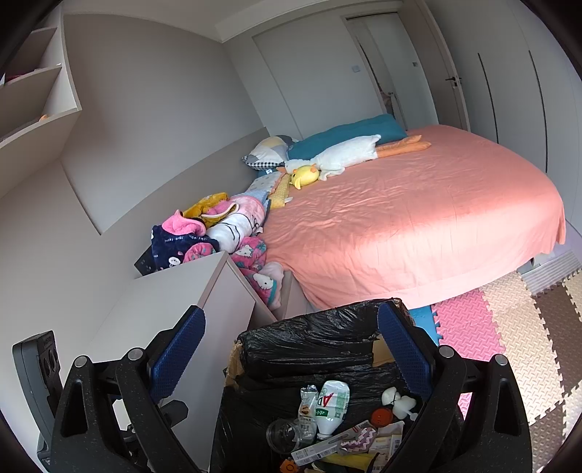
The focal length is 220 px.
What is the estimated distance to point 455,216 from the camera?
696mm

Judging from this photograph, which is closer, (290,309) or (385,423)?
(385,423)

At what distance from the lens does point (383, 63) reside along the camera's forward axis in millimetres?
2725

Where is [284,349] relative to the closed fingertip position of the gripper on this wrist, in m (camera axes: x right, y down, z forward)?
(-0.014, 0.167, 0.273)

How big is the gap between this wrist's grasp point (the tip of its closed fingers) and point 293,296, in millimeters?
757

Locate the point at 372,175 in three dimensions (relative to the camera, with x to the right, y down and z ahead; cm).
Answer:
(48.8, -41.7, 124.0)

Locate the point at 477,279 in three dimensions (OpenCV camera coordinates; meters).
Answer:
(0.863, 0.162, 0.764)

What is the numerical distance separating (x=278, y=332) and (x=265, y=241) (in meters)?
0.714

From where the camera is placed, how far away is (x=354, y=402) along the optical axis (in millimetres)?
380

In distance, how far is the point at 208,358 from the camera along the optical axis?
1.245 ft

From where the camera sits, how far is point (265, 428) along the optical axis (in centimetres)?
34.7

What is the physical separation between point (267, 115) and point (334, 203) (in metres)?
2.151

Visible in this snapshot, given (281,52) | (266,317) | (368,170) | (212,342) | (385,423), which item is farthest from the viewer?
(281,52)

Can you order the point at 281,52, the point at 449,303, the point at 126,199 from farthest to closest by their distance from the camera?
the point at 281,52 > the point at 449,303 > the point at 126,199

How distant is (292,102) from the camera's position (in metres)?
2.479

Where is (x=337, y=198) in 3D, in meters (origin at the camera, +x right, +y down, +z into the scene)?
(0.248, -0.253, 1.186)

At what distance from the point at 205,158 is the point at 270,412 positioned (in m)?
1.446

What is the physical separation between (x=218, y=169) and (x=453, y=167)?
1508 mm

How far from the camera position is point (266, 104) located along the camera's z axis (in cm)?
250.6

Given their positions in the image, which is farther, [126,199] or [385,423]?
[126,199]

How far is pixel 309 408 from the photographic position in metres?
0.391

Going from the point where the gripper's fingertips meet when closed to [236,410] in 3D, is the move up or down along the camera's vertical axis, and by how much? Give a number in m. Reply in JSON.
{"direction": "down", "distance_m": 0.254}

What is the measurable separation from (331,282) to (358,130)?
1.339 m

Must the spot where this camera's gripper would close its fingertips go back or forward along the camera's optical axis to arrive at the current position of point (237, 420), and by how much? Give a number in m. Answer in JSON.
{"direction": "forward", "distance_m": 0.165}

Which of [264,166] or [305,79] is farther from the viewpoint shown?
[305,79]

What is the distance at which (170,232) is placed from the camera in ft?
2.489

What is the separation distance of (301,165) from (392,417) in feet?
5.350
